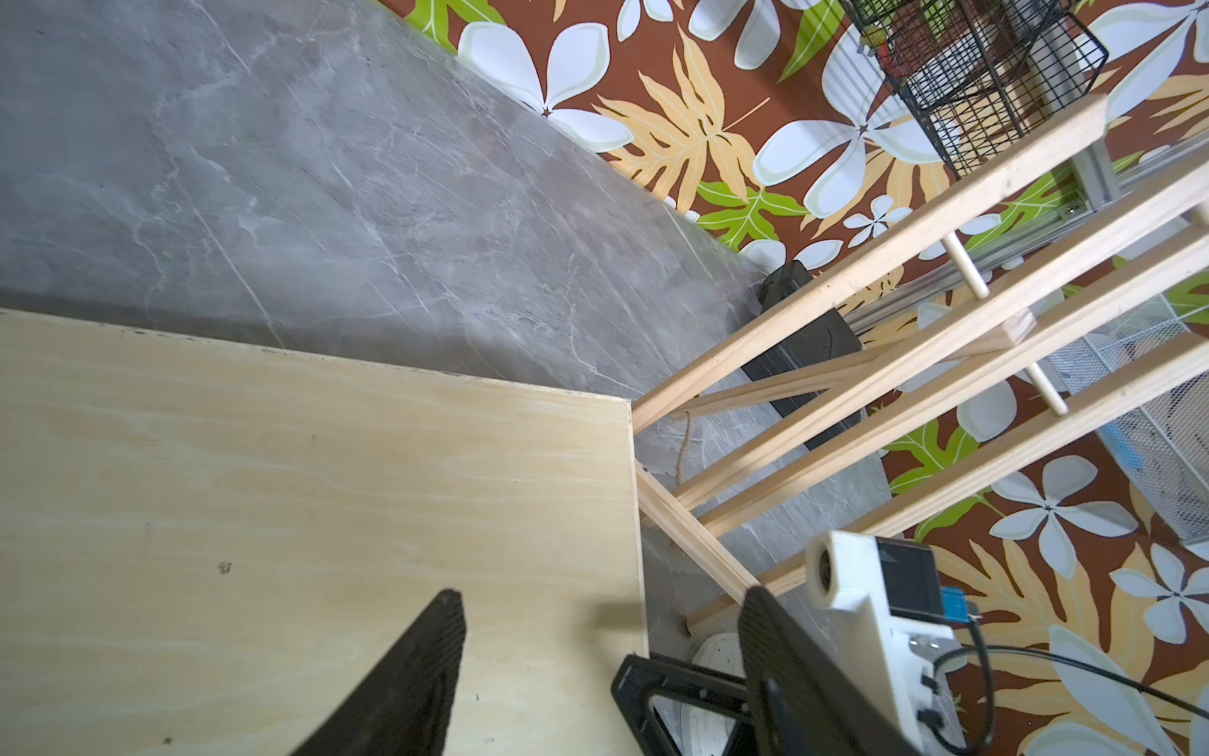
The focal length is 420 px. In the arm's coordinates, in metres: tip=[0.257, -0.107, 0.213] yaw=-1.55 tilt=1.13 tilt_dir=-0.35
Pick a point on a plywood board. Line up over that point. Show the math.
Plywood board: pixel (249, 499)
Where the gripper would land: (381, 630)
Gap right in the picture ≈ -0.074 m
Gap up in the picture ≈ 0.040 m
Picture right, in the arm's axes = (cos(yaw), sin(yaw)) = (cos(-1.55), sin(-1.55)) = (0.021, -1.000)
Picture up, in the arm's axes = (-sin(yaw), cos(yaw)) = (1.000, 0.021)
Move = gap right × picture right + gap up × picture up = -0.074 × (0.021, -1.000) + 0.040 × (1.000, 0.021) = (0.038, 0.075) m
Goal = tip + move = (0.257, -0.107) + (0.038, 0.075) = (0.295, -0.032) m
Distance to move = √(0.038² + 0.075²) = 0.084 m
Already lined up (within 0.02 m)? 0.084 ≥ 0.02, so no
